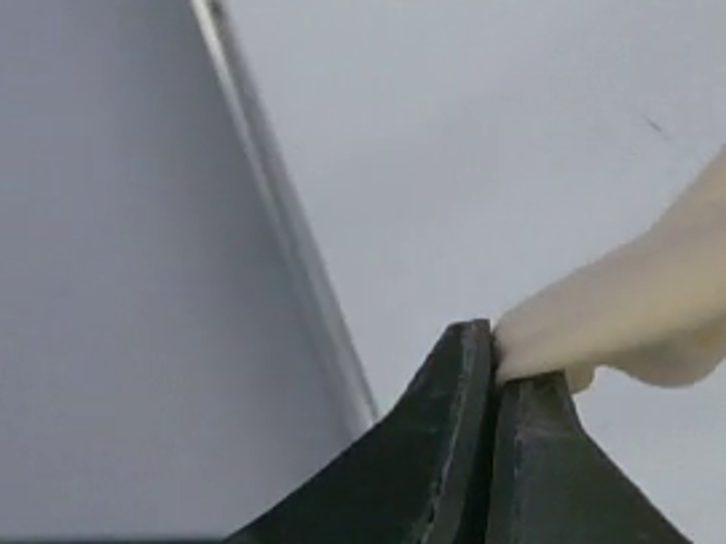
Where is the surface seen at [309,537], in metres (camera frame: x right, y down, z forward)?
(-0.004, 0.019, 0.079)

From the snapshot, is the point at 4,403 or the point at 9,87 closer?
the point at 4,403

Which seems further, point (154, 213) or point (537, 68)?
point (154, 213)

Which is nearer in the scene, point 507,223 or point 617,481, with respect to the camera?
point 617,481

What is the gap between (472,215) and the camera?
19.22 inches

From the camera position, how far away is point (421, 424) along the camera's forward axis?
10.6 cm

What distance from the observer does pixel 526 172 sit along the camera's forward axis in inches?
18.45

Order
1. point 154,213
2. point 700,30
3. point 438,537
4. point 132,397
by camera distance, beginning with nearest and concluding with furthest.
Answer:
point 438,537
point 700,30
point 132,397
point 154,213

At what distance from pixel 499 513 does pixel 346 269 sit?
0.455 meters

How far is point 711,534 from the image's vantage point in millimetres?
427

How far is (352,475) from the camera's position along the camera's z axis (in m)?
0.094

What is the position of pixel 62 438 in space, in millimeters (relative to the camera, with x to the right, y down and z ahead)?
(-124, 70, 473)

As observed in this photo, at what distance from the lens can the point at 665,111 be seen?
0.425 m

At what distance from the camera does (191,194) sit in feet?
1.913

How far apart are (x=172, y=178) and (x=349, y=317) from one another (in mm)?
124

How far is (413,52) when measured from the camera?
1.647 feet

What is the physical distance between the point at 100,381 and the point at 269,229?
0.128m

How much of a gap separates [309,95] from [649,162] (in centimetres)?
19.1

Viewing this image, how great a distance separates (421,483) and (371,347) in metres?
0.442

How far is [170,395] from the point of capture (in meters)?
0.522

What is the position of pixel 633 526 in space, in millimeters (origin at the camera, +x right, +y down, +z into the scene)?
(21, 20, 79)

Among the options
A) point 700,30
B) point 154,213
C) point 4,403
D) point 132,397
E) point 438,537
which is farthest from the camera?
point 154,213

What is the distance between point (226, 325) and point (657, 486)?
9.42 inches
